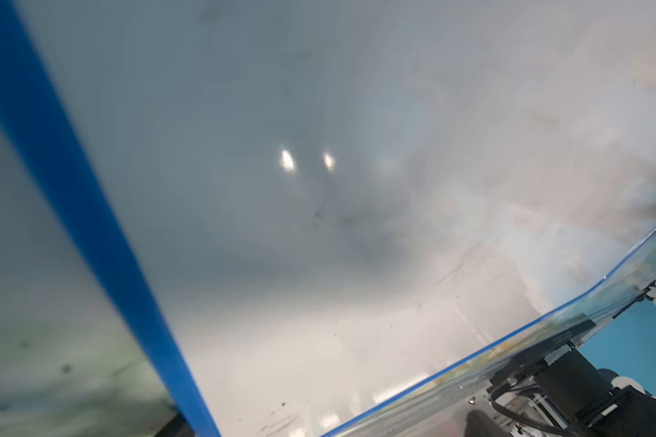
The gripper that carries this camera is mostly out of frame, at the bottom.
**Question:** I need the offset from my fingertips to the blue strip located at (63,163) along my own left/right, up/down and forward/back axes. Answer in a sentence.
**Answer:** Measured from the fingertips in the gripper frame, the blue strip located at (63,163) lies 1.3 in to the left, 3.1 in up and 0.9 in back.

